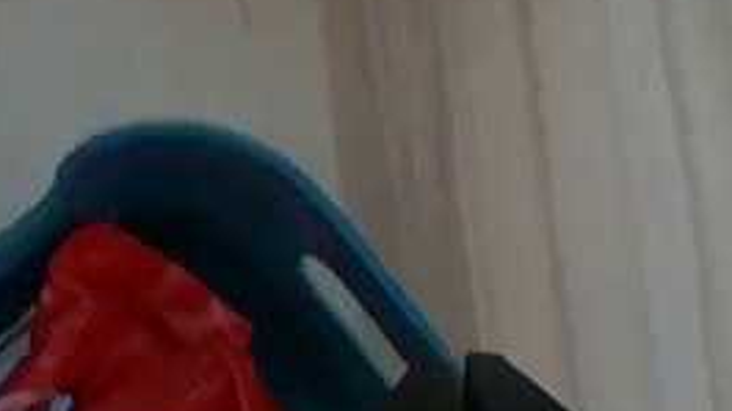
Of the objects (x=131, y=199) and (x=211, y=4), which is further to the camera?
(x=211, y=4)

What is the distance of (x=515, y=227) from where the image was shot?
8.26 inches

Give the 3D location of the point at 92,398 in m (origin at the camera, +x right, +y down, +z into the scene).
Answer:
(-0.044, 0.031, 0.142)

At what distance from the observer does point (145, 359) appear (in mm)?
144

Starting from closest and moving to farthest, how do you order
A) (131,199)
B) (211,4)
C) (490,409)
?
(490,409)
(131,199)
(211,4)

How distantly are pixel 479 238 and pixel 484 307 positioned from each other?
0.016 meters

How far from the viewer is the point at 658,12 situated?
0.230 metres

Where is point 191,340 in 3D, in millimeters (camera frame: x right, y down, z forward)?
(-28, 22, 145)

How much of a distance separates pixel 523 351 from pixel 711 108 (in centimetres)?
8.2

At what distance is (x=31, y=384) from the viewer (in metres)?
0.140

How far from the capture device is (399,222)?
0.660ft

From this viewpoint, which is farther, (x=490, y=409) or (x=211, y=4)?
(x=211, y=4)

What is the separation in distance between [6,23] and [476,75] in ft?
0.339

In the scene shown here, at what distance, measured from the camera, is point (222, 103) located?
0.193 m

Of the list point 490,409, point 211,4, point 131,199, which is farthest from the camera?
point 211,4

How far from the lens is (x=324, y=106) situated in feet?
0.656

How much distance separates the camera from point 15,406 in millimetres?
139

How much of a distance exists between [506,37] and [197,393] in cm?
11.8

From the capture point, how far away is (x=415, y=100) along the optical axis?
0.207 m

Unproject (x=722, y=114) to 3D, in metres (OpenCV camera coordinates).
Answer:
(0.091, -0.023, 0.232)

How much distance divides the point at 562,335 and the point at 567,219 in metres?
0.027

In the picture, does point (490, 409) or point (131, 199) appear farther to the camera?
point (131, 199)

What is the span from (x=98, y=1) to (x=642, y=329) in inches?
5.70
